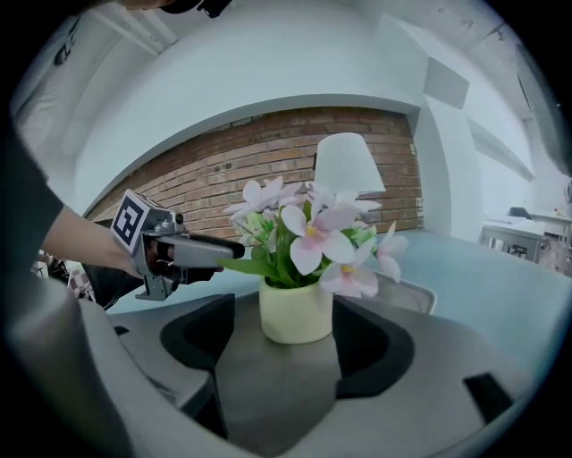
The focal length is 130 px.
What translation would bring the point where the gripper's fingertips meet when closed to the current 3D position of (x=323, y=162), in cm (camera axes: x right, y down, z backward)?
(10.6, -22.8, -23.1)

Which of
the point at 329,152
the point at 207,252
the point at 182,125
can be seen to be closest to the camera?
the point at 207,252

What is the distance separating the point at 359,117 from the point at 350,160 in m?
0.502

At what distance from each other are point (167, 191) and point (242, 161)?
0.546 meters

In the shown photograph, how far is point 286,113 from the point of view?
1.814 feet

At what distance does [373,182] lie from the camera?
0.921 feet

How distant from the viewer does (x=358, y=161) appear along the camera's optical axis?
0.941 ft

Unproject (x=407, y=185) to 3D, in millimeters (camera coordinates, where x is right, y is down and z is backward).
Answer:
(628, -216, -547)

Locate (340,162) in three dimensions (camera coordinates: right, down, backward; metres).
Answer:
(0.134, -0.160, -0.302)

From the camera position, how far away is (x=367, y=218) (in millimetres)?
595

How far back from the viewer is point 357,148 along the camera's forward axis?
0.954 feet

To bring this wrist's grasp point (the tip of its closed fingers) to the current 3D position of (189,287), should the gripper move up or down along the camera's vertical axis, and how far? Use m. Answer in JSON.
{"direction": "down", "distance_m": 0.112}

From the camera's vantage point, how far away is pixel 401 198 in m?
0.560

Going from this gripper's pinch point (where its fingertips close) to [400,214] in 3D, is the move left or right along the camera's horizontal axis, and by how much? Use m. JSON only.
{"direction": "right", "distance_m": 0.596}

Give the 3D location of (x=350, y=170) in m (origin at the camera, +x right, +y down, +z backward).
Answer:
(0.153, -0.135, -0.290)

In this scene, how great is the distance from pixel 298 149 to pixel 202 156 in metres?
0.523

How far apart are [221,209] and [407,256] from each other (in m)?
0.799

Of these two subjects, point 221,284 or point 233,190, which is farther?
point 233,190

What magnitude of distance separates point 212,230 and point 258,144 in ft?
1.661

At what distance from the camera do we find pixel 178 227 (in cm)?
18.7

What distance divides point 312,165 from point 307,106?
0.932 feet

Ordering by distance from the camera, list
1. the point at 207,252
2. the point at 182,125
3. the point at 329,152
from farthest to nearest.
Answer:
the point at 182,125
the point at 329,152
the point at 207,252

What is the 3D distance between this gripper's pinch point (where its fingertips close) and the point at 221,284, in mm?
291

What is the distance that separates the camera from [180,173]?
25.45 inches

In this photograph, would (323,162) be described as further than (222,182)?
No

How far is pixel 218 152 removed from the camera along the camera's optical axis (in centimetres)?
61.2
